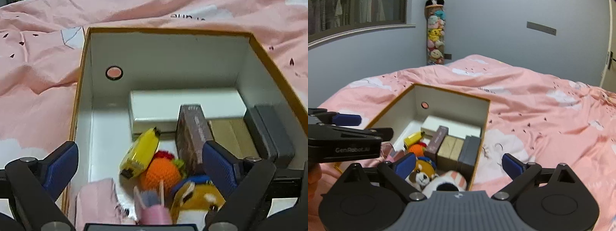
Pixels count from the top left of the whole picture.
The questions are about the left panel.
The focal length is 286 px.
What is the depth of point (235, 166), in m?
0.101
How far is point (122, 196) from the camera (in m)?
0.277
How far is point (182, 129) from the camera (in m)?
0.316
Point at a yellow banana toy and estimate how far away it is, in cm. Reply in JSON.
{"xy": [143, 153], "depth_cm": 28.4}
